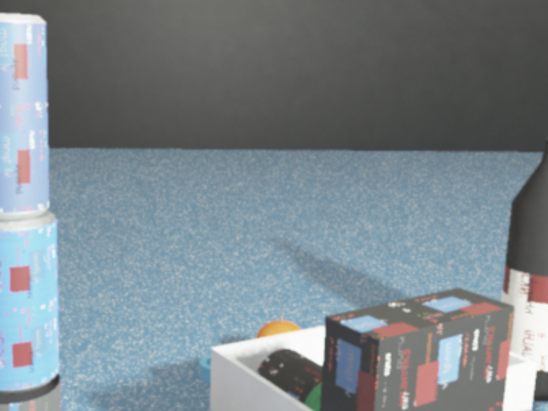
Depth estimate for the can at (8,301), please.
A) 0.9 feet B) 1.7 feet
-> B
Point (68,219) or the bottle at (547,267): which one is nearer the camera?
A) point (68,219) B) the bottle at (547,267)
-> B
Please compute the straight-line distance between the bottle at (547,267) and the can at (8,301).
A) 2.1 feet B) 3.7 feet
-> A
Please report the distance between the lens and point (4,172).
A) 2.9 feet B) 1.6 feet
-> B
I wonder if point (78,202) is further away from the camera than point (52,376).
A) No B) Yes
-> B
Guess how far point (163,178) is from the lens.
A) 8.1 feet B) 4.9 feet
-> A
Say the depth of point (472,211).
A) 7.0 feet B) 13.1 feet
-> A
